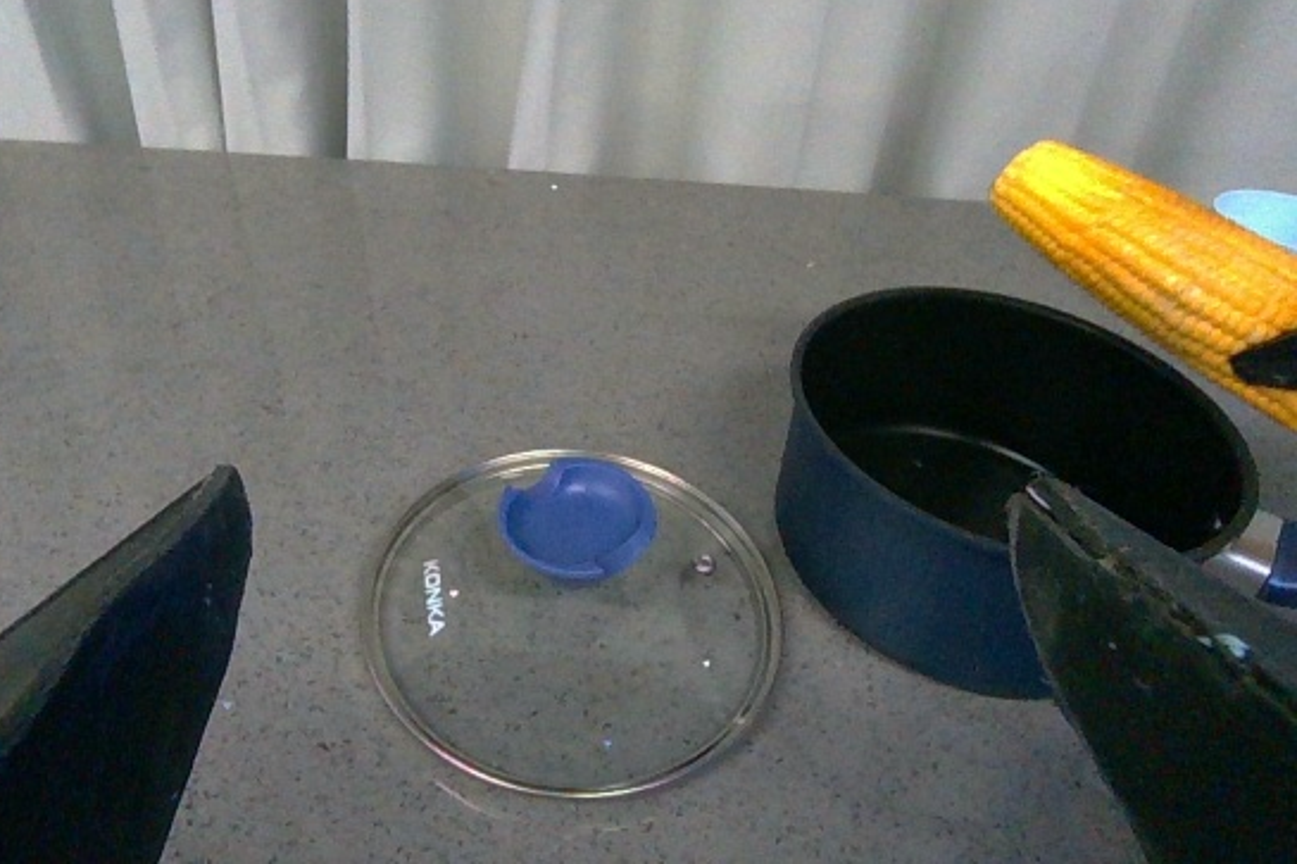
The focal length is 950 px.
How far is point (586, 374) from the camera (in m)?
0.53
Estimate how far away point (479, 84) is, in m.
0.73
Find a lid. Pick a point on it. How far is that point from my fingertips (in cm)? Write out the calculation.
Where the fingertips would meet: pixel (616, 506), depth ≈ 10.2 cm
Lid: pixel (574, 612), depth ≈ 38.5 cm
Ahead = object depth - fingertip depth = 38.5 - 10.2 = 28.3 cm
Right of the fingertips ≈ 0.8 cm
Down from the fingertips ≈ 10.3 cm
Total distance = √(ahead² + right² + down²) = √(28.3² + 0.8² + 10.3²) = 30.1 cm
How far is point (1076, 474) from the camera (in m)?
0.44
